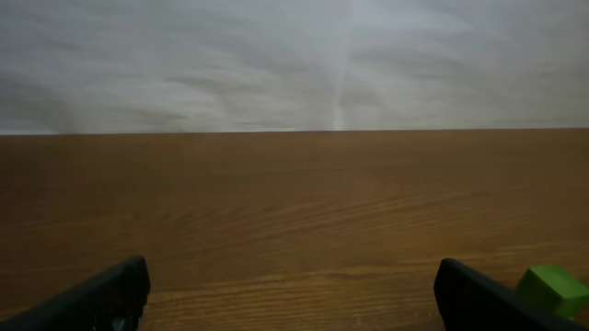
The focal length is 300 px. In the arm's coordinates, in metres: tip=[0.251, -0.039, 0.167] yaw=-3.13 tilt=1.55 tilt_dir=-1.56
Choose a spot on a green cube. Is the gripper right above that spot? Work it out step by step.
Green cube: pixel (548, 288)
Going straight down, the gripper lands: below the picture
Offset right in the picture ≈ 0.184 m
Offset up in the picture ≈ 0.088 m
Picture right, in the arm's axes = (cos(yaw), sin(yaw)) = (cos(-3.13), sin(-3.13)) = (-1.000, -0.012)
Picture up, in the arm's axes = (-sin(yaw), cos(yaw)) = (0.012, -1.000)
Move = offset right · picture right + offset up · picture up = 0.184 · (-1.000, -0.012) + 0.088 · (0.012, -1.000) = (-0.183, -0.090) m
Target = tip + move = (0.251, -0.039) + (-0.183, -0.090) = (0.068, -0.129) m
Distance to move = √((-0.183)² + (-0.090)²) = 0.204 m
Lined up (within 0.02 m)? 0.204 ≥ 0.02, so no
